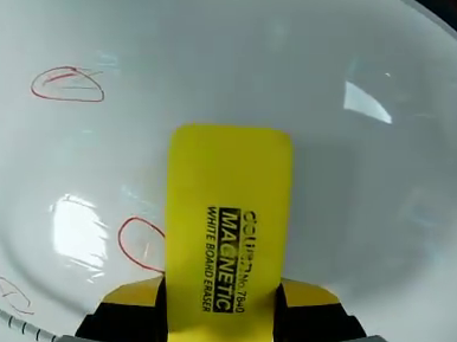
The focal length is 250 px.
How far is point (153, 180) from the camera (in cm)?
12.2
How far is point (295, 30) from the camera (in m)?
0.127
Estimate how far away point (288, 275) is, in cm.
12.1
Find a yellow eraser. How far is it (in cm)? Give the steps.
Location: (229, 173)
Endpoints: (166, 241), (283, 248)
Apparent size = √((283 - 166)² + (248 - 241)²) = 117 px
Actual size ≈ 4.3 cm
Depth = focal length · actual size / apparent size = 250 · 4.3 / 117 = 9.2 cm
